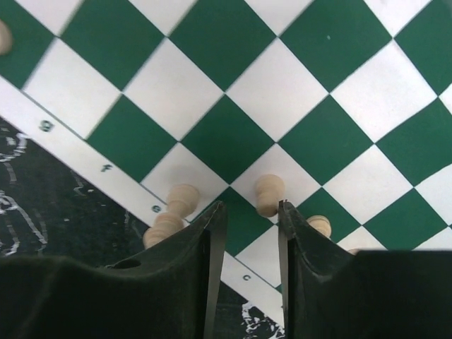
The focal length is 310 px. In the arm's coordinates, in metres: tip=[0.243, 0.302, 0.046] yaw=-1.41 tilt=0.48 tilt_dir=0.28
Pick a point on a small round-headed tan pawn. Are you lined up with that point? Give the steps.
Small round-headed tan pawn: at (269, 187)
Spot straight below the gripper: (254, 188)
Gap right in the image ≈ 0.008 m
Gap up in the image ≈ 0.001 m
Image right, in the arm's axes = (cos(yaw), sin(yaw)) = (cos(-1.41), sin(-1.41)) = (0.160, -0.987)
Image up, in the arm's axes = (-sin(yaw), cos(yaw)) = (0.987, 0.160)
Move = gap right · image right + gap up · image up = 0.008 · (0.160, -0.987) + 0.001 · (0.987, 0.160) = (0.002, -0.008) m
Goal = tip + move = (0.243, 0.302) + (0.002, -0.008) = (0.245, 0.294) m
Distance to move = √(0.002² + (-0.008)²) = 0.008 m
Lined up (within 0.02 m)? 0.008 < 0.02, so yes
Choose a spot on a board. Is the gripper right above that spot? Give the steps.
Board: at (388, 102)
Spot straight below the gripper: (254, 188)
Gap right in the image ≈ 0.067 m
Gap up in the image ≈ 0.047 m
Image right, in the arm's axes = (cos(yaw), sin(yaw)) = (cos(-1.41), sin(-1.41)) = (0.160, -0.987)
Image up, in the arm's axes = (-sin(yaw), cos(yaw)) = (0.987, 0.160)
Move = gap right · image right + gap up · image up = 0.067 · (0.160, -0.987) + 0.047 · (0.987, 0.160) = (0.057, -0.059) m
Goal = tip + move = (0.243, 0.302) + (0.057, -0.059) = (0.300, 0.243) m
Distance to move = √(0.057² + (-0.059)²) = 0.082 m
Lined up (within 0.02 m)? 0.082 ≥ 0.02, so no
